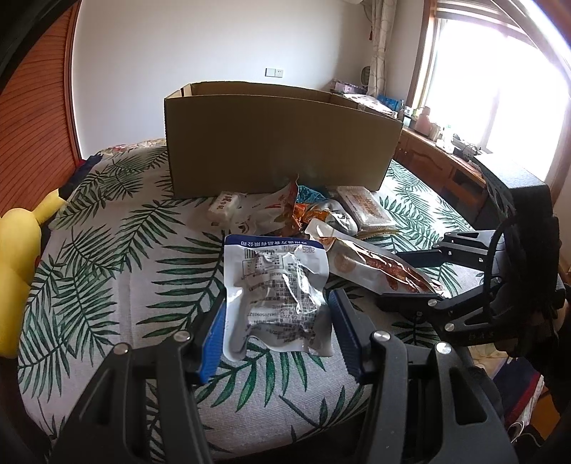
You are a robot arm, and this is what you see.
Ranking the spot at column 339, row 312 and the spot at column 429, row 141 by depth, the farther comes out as the spot at column 429, row 141.
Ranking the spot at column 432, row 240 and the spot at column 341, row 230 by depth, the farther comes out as the spot at column 432, row 240.
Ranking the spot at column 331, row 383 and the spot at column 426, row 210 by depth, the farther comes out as the spot at column 426, row 210.
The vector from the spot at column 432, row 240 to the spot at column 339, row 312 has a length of 9.7 in.
